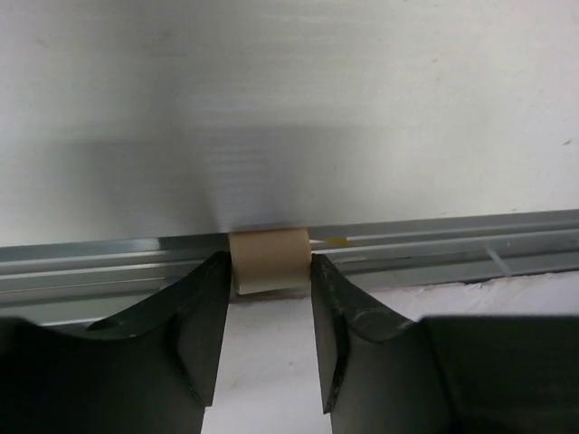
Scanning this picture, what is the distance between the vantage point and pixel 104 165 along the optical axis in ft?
0.322

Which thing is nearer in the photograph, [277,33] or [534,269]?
[277,33]

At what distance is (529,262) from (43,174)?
0.220m

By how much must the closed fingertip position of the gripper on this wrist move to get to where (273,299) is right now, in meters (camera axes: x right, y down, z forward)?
(0.001, 0.019, 0.011)

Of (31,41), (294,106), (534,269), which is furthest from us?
(534,269)

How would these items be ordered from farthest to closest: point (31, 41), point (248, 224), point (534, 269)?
point (534, 269)
point (248, 224)
point (31, 41)

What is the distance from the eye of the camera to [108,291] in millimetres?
141

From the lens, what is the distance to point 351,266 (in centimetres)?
16.6

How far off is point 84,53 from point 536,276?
0.225 meters

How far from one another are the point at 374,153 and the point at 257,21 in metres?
0.055

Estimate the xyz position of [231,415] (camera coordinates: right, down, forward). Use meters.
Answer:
(-0.040, 0.150, 0.271)

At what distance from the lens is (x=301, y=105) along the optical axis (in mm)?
97

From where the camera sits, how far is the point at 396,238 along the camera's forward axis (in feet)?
0.511

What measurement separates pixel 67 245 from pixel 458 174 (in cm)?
14.0

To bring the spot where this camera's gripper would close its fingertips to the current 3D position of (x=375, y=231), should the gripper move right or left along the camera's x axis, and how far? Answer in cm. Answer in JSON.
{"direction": "right", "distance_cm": 4.5}

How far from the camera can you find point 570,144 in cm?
12.8

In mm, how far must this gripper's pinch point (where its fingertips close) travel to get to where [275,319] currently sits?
40

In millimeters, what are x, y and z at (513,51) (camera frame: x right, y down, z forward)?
(64, -46, 97)

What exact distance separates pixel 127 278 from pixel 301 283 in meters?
0.068

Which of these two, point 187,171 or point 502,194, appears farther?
point 502,194

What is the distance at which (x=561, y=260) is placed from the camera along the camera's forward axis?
0.191m

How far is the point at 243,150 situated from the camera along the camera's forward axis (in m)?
0.104

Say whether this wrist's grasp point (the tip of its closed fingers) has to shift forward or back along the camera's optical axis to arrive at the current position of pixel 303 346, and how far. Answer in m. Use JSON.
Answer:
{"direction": "forward", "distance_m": 0.054}

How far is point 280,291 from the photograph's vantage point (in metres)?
0.155

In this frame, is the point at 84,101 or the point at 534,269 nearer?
the point at 84,101

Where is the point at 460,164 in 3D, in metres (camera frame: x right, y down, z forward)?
(0.063, -0.020, 0.125)

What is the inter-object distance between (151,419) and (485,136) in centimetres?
12.5
